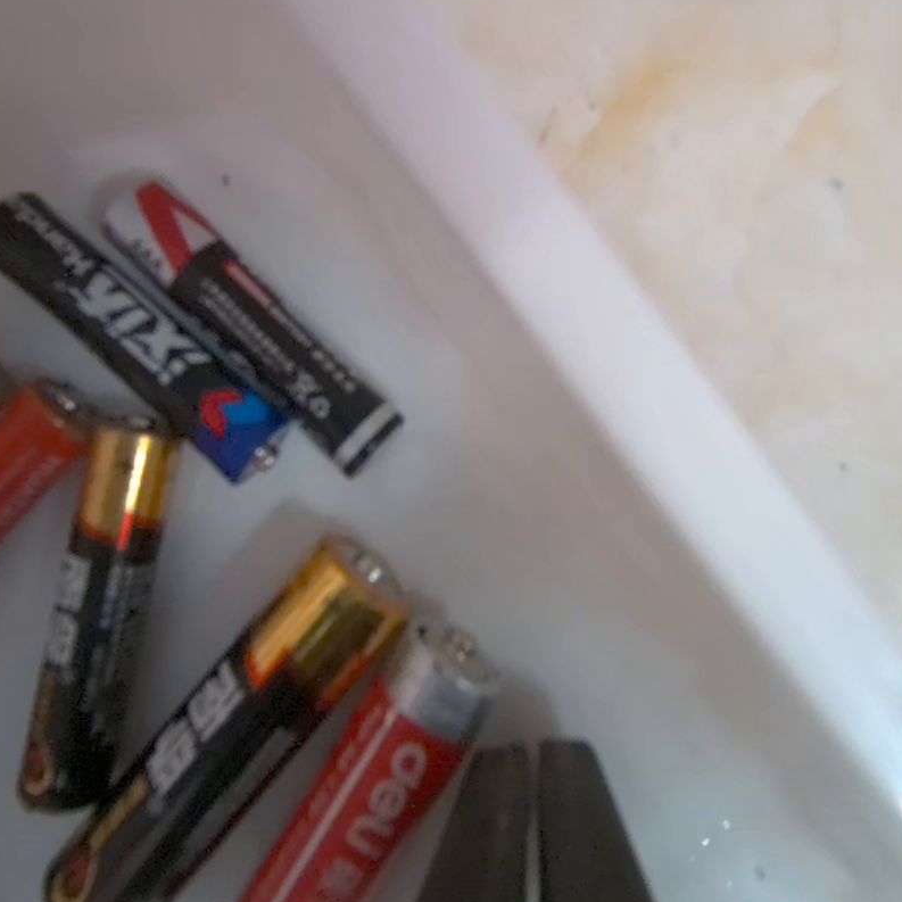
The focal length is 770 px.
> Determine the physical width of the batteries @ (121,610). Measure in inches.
~0.4 inches
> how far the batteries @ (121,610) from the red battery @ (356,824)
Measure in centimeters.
~3.6 centimeters
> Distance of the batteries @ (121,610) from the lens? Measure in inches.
~3.6 inches
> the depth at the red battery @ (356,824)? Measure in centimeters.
~8.7 centimeters
